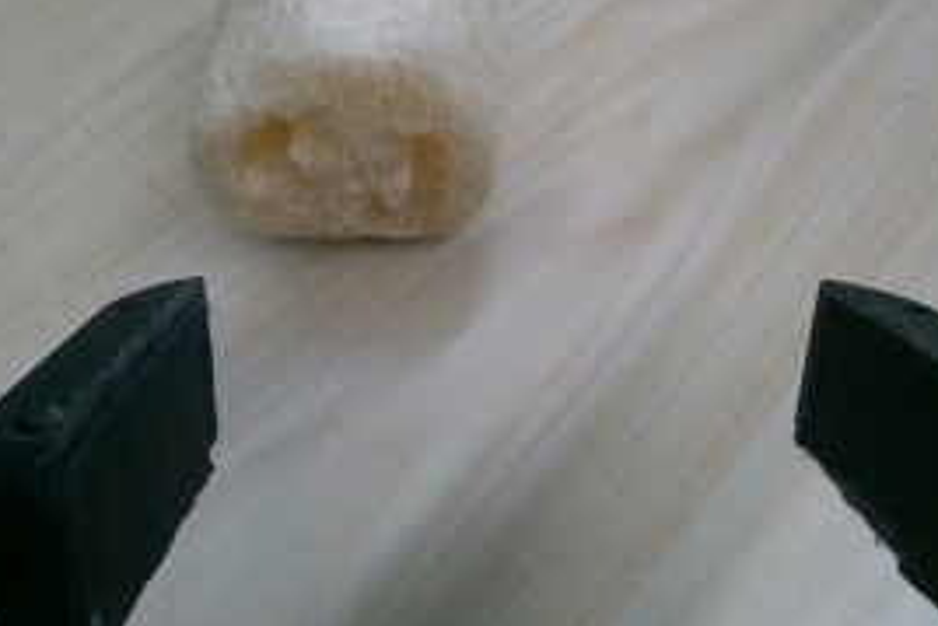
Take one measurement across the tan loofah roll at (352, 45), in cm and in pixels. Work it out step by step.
Actual size ≈ 5.4 cm
Edges: (215, 45), (491, 45)
Size in pixels = 491 - 215 = 276 px
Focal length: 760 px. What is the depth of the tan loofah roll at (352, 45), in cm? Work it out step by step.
Depth = focal length × actual size / size in pixels = 760 × 5.4 / 276 = 14.9 cm
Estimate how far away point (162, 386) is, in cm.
8.2
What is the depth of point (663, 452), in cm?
15.7
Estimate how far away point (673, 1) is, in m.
0.225
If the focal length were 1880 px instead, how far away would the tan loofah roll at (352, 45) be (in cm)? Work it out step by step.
Depth = focal length × actual size / size in pixels = 1880 × 5.4 / 276 = 36.8 cm
